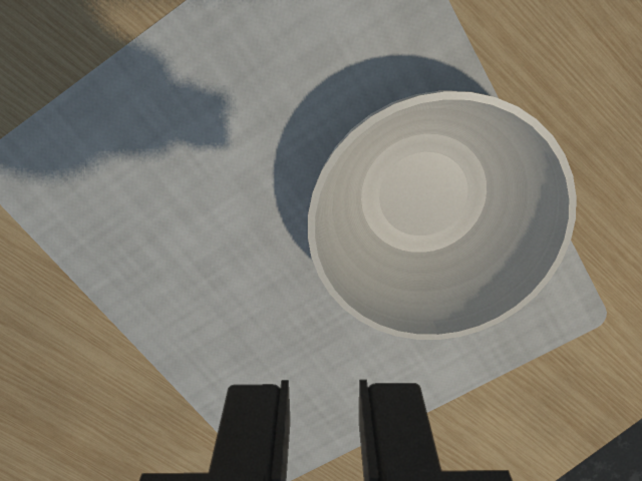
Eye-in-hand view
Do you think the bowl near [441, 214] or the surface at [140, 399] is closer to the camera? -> bowl near [441, 214]
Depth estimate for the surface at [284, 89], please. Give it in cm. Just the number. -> 26.2
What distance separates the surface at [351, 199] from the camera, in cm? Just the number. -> 27.6
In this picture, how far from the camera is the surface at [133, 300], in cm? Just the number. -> 30.6
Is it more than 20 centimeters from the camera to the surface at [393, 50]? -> Yes
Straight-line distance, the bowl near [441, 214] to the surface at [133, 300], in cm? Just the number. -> 16.9
